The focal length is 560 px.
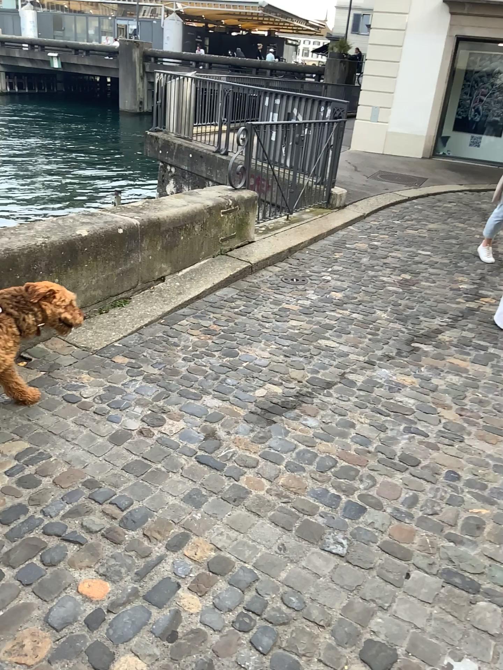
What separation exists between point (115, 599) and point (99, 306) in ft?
7.53

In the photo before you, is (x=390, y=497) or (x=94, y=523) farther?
(x=390, y=497)

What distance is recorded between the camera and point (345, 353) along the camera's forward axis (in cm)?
341

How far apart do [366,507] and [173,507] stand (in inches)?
29.5

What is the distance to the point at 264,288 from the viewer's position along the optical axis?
441cm

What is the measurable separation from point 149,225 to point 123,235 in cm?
27

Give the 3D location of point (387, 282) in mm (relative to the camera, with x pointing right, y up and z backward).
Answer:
(1156, 380, -4699)

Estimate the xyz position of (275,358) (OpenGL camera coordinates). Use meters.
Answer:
(0.15, -0.18, -3.31)

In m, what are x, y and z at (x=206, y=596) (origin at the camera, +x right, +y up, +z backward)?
(-0.14, -0.85, -1.77)

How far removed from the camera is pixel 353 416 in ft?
9.12

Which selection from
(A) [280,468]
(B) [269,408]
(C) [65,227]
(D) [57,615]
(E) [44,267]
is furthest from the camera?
(C) [65,227]

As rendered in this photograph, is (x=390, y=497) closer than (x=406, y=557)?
No

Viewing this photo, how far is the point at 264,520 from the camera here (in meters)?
2.09

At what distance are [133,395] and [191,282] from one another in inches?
63.0

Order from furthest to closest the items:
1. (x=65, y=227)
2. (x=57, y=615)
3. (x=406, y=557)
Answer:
(x=65, y=227)
(x=406, y=557)
(x=57, y=615)

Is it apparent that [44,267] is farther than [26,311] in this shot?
Yes

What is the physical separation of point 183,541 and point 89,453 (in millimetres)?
670

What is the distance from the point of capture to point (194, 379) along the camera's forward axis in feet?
10.0

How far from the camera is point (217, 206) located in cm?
482

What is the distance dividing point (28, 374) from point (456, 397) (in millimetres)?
2291

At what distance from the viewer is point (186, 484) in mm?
2258

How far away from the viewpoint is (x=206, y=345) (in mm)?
3443

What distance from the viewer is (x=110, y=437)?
2.53 metres
